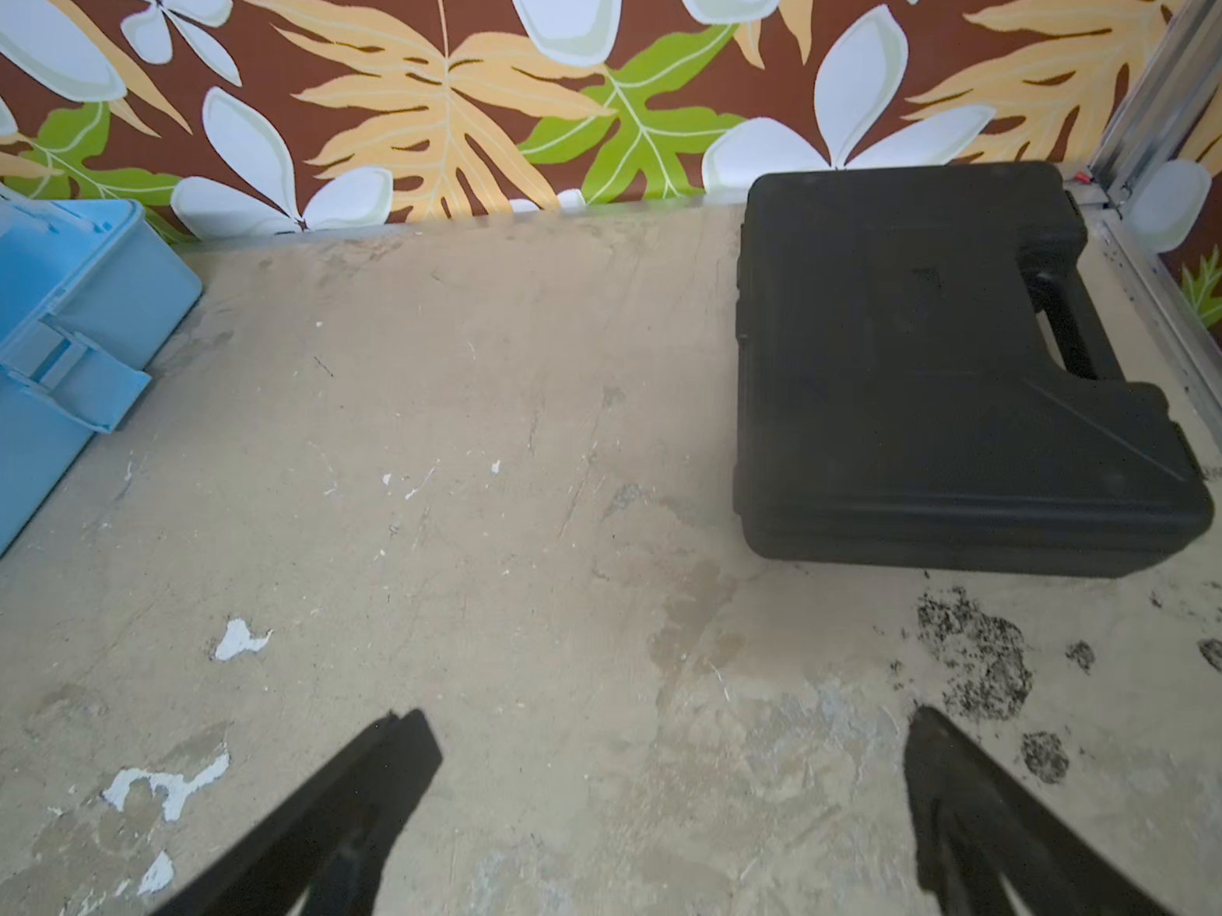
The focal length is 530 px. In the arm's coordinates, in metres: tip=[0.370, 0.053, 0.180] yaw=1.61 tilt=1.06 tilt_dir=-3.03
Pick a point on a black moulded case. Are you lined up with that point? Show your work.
Black moulded case: pixel (926, 447)
Spot straight below the gripper: (697, 795)
Gap right in the image ≈ 0.111 m
Gap up in the image ≈ 0.122 m
Image right, in the arm's axes = (cos(yaw), sin(yaw)) = (cos(1.61), sin(1.61)) = (-0.039, 0.999)
Image up, in the arm's axes = (-sin(yaw), cos(yaw)) = (-0.999, -0.039)
Move = gap right × image right + gap up × image up = 0.111 × (-0.039, 0.999) + 0.122 × (-0.999, -0.039) = (-0.126, 0.106) m
New position = tip + move = (0.370, 0.053) + (-0.126, 0.106) = (0.244, 0.159) m
Distance to move = √((-0.126)² + 0.106²) = 0.165 m
Lined up (within 0.02 m)? 0.165 ≥ 0.02, so no
